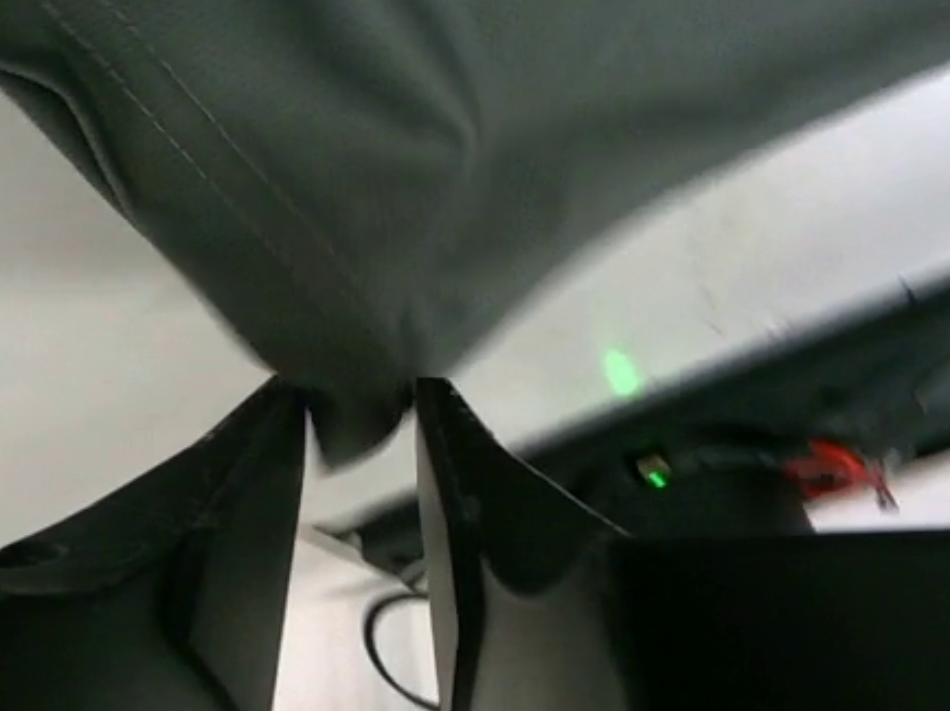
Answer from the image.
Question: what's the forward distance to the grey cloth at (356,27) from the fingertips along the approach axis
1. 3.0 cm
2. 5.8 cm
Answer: 1

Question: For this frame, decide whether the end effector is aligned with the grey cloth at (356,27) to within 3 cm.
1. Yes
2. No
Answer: 2

